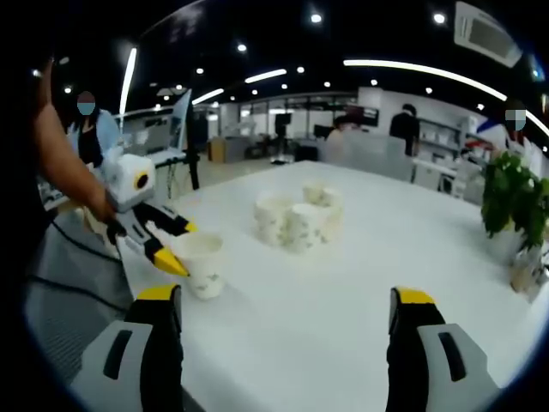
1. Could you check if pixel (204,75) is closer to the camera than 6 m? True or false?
True.
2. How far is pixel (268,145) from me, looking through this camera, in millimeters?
5493 mm.
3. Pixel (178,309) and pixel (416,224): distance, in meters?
0.585 m.
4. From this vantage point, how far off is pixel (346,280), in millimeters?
272 mm.
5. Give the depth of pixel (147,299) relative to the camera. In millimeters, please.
70 mm.
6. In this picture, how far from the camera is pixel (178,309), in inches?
3.2 in.
